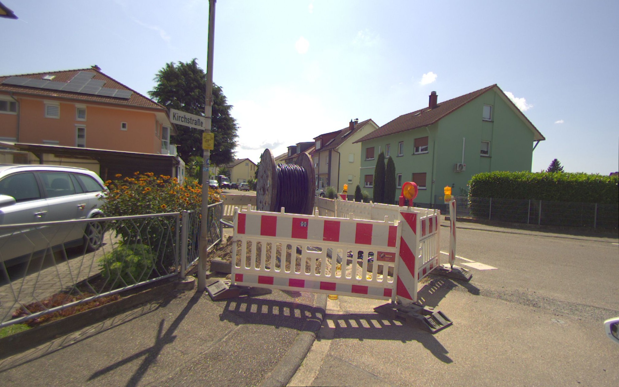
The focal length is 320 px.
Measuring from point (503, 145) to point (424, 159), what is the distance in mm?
7184

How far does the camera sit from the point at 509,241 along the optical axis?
887cm

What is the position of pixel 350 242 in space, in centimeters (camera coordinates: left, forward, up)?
(-50, 405, -57)

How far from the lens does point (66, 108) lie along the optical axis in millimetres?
24191

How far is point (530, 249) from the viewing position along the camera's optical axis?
7.86 m

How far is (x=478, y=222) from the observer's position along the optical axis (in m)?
14.9

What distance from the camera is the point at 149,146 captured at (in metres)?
26.2

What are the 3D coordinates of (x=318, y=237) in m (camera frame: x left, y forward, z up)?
(-0.09, 4.06, -0.52)

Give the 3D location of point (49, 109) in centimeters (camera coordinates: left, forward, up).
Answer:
(1984, 2404, 628)

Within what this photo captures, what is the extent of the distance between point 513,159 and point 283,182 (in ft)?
81.5

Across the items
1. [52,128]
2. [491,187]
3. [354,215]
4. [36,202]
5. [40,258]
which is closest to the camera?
[36,202]

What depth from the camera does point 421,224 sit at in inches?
198

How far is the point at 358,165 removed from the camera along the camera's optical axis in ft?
114

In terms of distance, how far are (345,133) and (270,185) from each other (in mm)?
34332

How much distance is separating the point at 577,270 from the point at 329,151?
125 ft

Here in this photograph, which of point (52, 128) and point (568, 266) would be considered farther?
point (52, 128)

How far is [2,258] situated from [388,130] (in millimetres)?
26998

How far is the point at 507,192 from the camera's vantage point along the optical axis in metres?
15.2

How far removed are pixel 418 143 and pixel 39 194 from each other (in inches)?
975

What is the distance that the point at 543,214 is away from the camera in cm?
1450

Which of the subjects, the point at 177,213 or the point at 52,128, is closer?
the point at 177,213

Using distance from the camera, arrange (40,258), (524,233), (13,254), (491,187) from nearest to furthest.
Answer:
(13,254) < (40,258) < (524,233) < (491,187)

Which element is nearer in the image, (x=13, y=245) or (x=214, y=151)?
(x=13, y=245)
